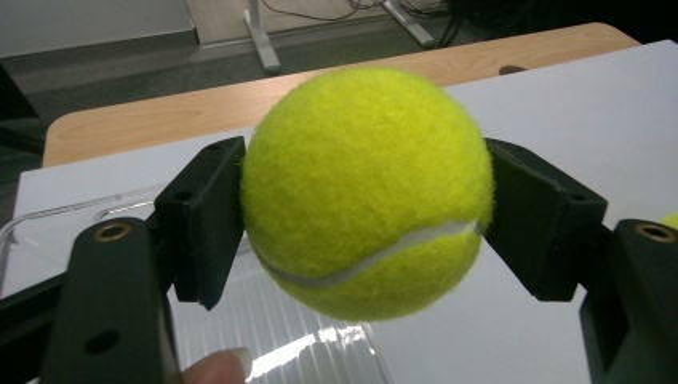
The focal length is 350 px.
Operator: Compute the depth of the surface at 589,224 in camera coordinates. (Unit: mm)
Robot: 76 mm
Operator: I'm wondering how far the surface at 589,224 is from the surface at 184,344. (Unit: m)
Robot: 0.221 m
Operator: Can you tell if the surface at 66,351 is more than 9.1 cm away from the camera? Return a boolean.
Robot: false
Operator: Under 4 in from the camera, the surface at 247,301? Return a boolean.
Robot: false
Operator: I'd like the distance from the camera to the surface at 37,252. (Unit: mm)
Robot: 194 mm
